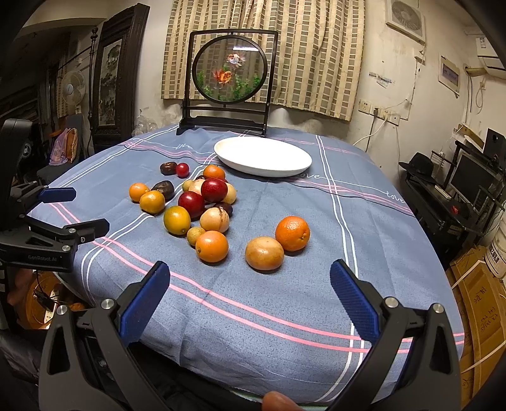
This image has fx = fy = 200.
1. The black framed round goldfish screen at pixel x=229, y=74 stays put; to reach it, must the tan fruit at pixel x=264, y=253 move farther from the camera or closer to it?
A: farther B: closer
A
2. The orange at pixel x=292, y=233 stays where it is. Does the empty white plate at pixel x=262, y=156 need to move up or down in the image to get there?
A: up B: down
B
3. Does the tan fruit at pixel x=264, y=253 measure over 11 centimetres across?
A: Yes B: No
B
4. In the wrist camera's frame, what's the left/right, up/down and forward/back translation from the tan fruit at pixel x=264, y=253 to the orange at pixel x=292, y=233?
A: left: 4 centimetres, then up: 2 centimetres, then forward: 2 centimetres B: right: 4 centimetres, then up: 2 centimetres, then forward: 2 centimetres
B
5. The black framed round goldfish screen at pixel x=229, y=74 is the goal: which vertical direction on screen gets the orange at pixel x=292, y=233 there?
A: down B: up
B
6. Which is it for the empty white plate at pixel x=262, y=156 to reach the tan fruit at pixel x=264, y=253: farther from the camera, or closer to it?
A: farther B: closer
B
